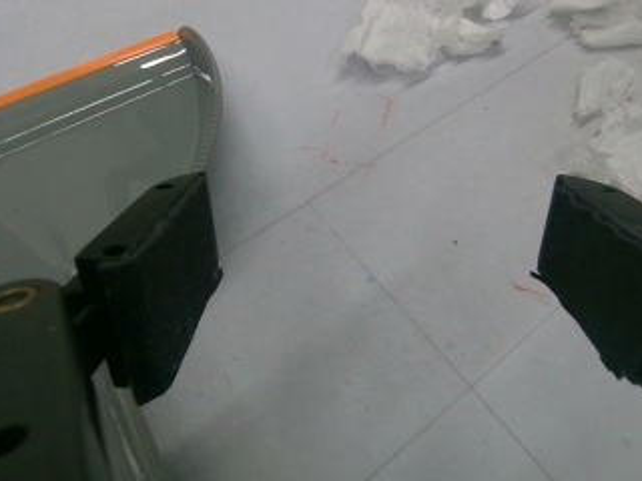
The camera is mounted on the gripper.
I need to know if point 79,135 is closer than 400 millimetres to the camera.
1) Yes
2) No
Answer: 1
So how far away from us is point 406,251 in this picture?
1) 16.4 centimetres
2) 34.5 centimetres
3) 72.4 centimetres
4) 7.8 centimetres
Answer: 1
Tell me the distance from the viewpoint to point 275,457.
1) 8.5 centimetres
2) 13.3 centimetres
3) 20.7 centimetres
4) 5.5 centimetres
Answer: 2
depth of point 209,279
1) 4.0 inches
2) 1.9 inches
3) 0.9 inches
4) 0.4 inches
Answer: 1
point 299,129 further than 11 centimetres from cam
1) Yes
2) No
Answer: 1
